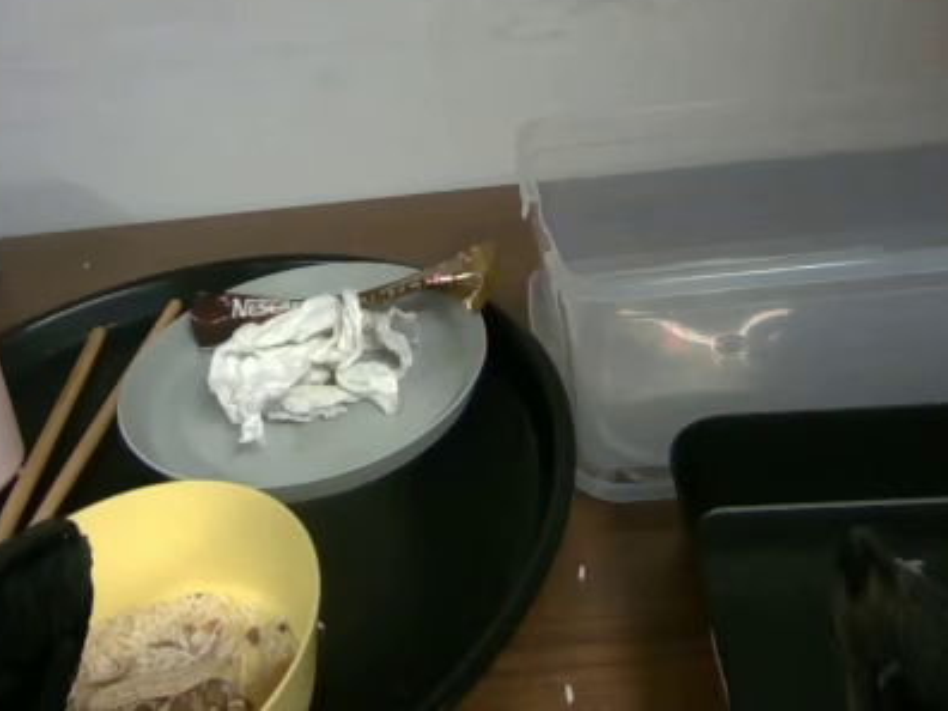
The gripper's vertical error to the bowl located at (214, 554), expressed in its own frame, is 14 cm down.
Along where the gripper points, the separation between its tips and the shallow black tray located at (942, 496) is 17 cm.
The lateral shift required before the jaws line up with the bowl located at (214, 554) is 9 cm left.
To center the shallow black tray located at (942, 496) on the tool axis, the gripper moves 19 cm right and 13 cm down.
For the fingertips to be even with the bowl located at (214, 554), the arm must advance 14 cm.
